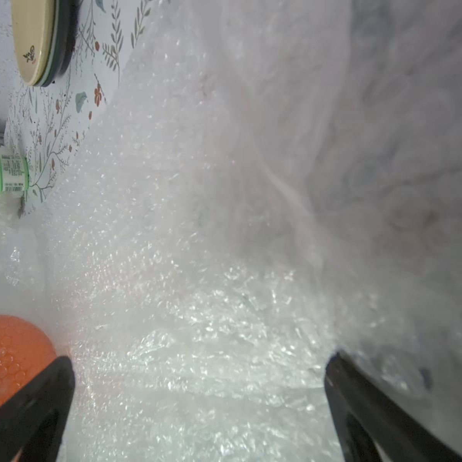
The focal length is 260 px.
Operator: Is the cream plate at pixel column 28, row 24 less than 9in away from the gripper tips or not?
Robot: No.
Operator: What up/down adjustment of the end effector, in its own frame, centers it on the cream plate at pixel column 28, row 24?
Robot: 6.0in up.
